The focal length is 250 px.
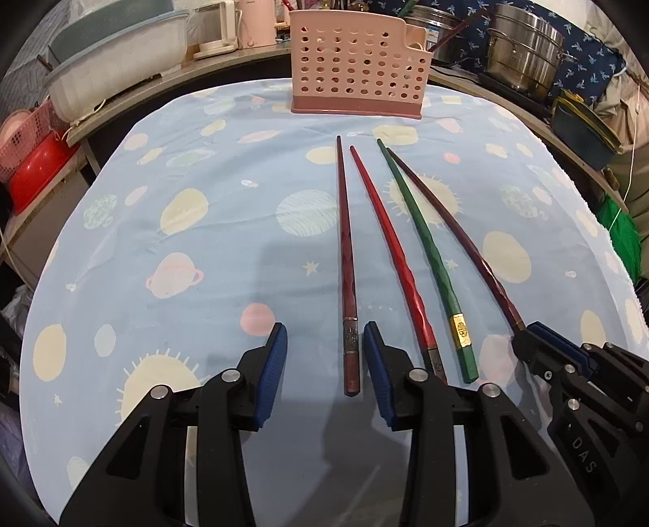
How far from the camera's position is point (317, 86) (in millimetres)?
257

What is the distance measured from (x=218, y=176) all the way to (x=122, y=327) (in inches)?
5.95

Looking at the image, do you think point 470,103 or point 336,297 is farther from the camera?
point 470,103

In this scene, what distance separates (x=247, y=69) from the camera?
1.635ft

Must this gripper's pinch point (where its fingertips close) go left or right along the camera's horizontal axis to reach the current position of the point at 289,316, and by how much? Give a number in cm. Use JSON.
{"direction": "left", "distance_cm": 1.9}

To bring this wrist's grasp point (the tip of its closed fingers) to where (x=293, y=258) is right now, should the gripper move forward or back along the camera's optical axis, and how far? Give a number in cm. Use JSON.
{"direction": "forward", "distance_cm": 2.3}

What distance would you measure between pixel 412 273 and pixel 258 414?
0.392 ft

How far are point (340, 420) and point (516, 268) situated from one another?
164 mm

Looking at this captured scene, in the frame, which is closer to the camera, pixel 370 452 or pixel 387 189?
pixel 370 452

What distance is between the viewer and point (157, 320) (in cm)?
12.5

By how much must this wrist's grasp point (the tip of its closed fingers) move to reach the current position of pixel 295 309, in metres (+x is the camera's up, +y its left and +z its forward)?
(0.010, 0.016, 0.004)

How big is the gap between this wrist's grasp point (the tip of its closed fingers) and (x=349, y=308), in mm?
17

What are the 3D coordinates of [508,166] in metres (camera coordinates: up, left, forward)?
(0.119, -0.227, 0.230)

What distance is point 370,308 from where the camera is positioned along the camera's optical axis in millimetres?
135

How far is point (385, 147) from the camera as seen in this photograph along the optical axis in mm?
234

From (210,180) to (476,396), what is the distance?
23.9 cm

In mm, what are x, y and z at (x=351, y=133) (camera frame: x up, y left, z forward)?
(144, -30, 249)

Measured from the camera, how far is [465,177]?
0.212m

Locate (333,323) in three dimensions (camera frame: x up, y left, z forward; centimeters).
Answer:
(-3.2, -0.4, 13.0)

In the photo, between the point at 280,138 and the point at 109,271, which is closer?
the point at 109,271

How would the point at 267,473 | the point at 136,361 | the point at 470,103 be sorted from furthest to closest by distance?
the point at 470,103, the point at 136,361, the point at 267,473

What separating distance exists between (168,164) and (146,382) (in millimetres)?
227

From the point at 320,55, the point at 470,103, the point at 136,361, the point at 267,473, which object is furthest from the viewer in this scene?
the point at 470,103

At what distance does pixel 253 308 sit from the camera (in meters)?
0.134

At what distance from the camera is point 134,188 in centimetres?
20.3

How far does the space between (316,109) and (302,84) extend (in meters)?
0.041

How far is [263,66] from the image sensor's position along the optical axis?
1.732ft
